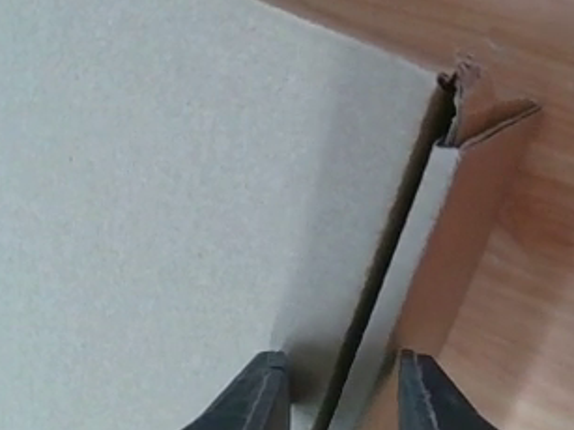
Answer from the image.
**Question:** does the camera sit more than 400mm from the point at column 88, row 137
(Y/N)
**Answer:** N

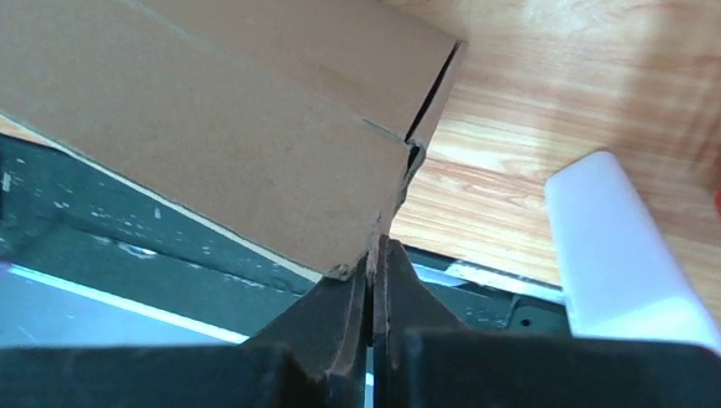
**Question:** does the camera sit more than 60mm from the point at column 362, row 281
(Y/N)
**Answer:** Y

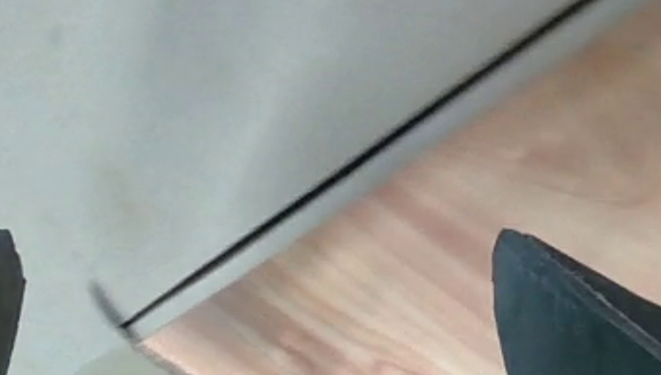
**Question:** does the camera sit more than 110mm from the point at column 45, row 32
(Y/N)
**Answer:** Y

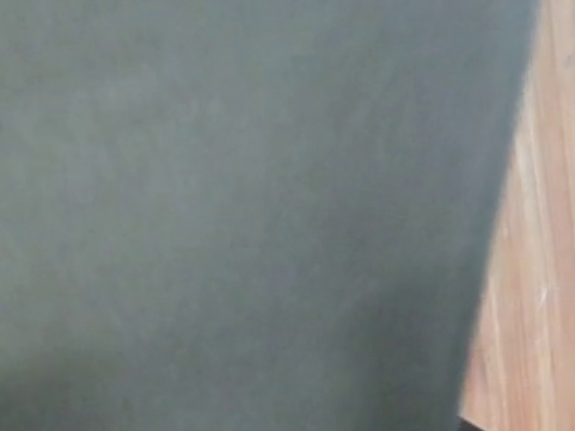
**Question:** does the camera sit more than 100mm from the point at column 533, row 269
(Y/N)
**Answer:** Y

